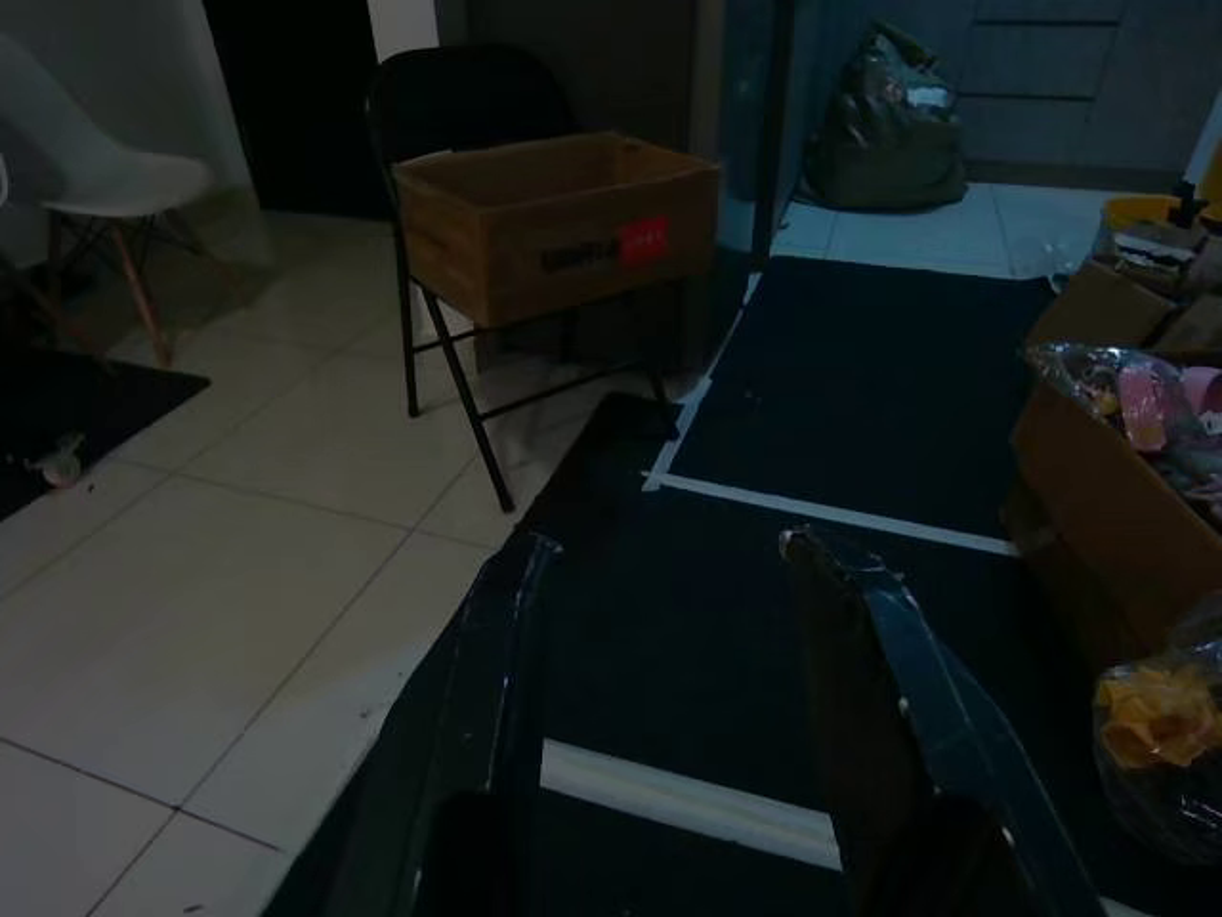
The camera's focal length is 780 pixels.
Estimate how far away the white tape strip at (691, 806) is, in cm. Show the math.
Real size: about 5.8 cm
Endpoints: (686, 828), (699, 781)
Size in pixels = sqrt((699 - 686)^2 + (828 - 781)^2) = 49 px
Depth = focal length * real size / size in pixels = 780 * 5.8 / 49 = 92.3 cm
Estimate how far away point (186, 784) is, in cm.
102.8
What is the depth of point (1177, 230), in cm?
154.4
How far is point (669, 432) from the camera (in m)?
1.636
